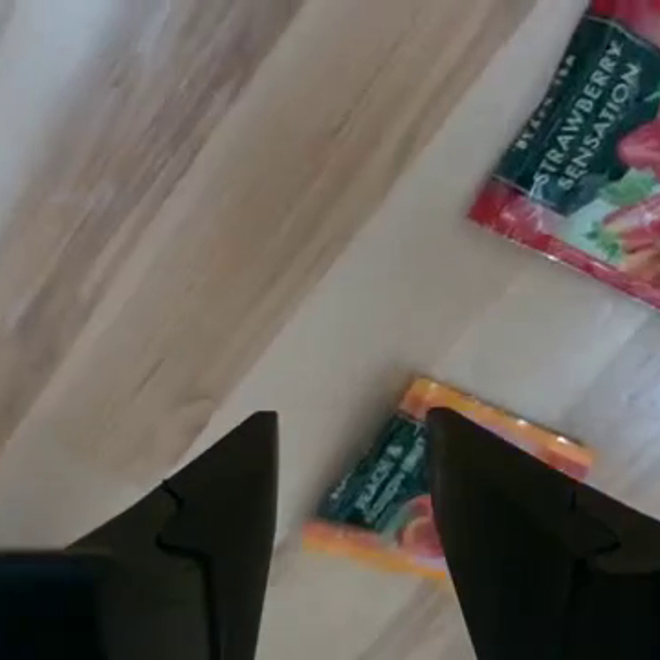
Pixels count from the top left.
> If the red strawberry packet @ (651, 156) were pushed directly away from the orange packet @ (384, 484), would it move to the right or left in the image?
right
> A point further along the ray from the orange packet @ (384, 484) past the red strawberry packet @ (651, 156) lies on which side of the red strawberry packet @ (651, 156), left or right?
right
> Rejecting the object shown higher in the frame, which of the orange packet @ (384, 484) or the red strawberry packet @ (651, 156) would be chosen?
the orange packet
